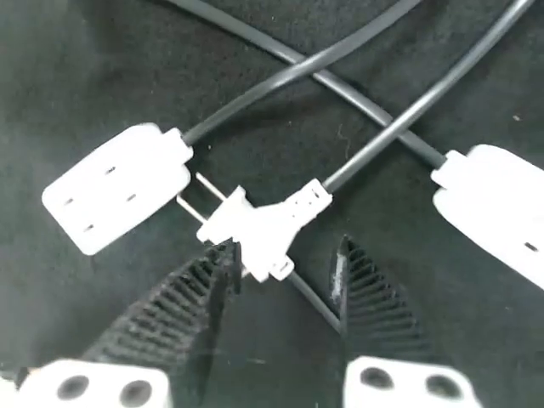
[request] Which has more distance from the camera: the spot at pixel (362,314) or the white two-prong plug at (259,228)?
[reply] the white two-prong plug at (259,228)
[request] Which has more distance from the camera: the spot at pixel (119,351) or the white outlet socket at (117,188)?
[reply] the white outlet socket at (117,188)
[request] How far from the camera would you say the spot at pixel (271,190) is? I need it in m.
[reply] approximately 0.152 m
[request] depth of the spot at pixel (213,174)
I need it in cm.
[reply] approximately 15.4 cm
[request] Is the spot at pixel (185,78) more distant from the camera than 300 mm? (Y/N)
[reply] N
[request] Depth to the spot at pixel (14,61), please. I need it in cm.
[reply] approximately 15.3 cm
